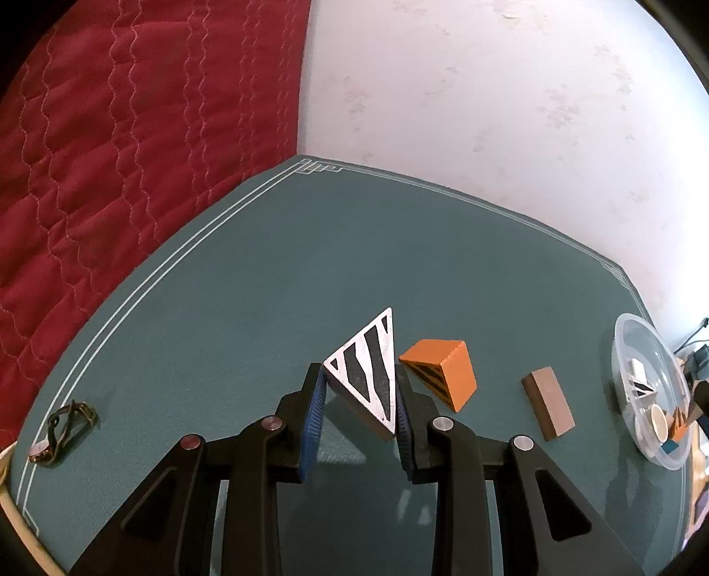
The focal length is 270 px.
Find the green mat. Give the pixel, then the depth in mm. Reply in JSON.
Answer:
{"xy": [248, 288], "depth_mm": 224}

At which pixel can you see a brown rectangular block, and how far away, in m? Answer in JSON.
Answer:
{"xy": [548, 403], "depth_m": 0.158}

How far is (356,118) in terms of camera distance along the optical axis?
18.07 inches

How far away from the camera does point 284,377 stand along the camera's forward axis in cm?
17.2

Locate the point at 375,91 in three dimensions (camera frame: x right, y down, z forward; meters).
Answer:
(0.042, -0.401, 0.410)

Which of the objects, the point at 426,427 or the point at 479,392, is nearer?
the point at 426,427

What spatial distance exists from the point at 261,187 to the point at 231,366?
29.3 cm

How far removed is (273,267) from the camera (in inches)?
9.74

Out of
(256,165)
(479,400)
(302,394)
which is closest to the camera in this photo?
(302,394)

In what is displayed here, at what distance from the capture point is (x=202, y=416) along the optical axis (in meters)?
0.14

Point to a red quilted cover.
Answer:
(111, 133)

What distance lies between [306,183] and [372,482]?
39.4 centimetres

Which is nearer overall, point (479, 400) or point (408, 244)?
point (479, 400)

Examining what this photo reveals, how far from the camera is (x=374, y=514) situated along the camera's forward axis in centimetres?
11.6

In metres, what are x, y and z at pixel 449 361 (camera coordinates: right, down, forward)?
(0.061, 0.039, 0.163)

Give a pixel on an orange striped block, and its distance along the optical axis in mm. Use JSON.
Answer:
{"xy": [448, 375], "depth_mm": 162}

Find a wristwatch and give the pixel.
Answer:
(62, 432)

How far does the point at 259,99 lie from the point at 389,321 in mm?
407

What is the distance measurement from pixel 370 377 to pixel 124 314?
229 millimetres

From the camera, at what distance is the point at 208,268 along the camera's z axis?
237mm

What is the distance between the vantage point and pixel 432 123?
16.42 inches

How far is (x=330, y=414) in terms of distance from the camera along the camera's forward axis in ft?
0.52
